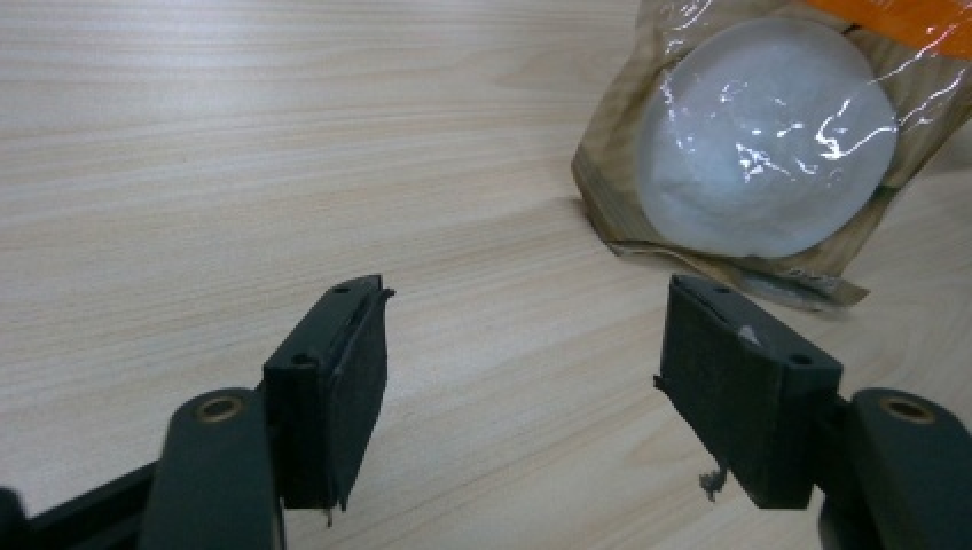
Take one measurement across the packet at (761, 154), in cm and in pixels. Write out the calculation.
Actual span ≈ 12.7 cm
Opposite edges: (576, 154), (931, 154)
Span in the image = 931 - 576 = 355 px
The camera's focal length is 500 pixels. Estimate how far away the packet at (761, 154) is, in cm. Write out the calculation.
Distance = focal length × actual span / span in the image = 500 × 12.7 / 355 = 17.9 cm
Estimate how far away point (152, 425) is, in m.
0.12
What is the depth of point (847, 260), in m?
0.20
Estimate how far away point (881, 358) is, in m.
0.22
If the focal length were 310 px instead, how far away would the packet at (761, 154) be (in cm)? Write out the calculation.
Distance = focal length × actual span / span in the image = 310 × 12.7 / 355 = 11.1 cm
